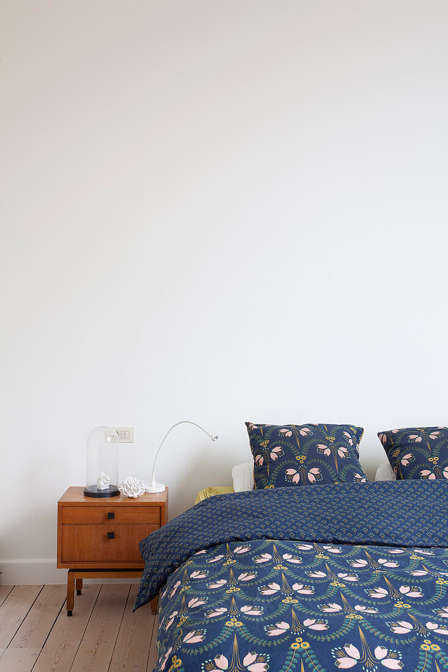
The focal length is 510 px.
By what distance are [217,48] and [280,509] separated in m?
2.37

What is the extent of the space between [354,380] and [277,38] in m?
1.89

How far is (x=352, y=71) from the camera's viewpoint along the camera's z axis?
278 centimetres

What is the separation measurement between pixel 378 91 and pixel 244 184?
908 mm

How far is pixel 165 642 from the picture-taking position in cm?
122

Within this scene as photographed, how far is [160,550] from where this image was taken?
70.0 inches

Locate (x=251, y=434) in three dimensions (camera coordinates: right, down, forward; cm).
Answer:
(13, 47, 243)

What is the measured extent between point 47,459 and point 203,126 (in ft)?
6.33

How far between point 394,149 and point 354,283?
774mm

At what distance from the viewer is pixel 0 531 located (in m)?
2.58

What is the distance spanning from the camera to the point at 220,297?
2691mm

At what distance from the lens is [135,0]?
273 cm

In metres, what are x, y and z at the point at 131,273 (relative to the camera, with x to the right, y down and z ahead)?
(-0.48, -0.33, 2.66)

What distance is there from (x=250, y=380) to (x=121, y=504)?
89cm

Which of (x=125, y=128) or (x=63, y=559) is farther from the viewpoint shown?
(x=125, y=128)

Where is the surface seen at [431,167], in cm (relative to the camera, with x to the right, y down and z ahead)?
(114, -93, 279)

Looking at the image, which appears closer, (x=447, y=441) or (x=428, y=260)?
(x=447, y=441)

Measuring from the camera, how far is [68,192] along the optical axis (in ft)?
8.72

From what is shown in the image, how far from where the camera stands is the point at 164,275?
2676mm

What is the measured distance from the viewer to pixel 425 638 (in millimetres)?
1073
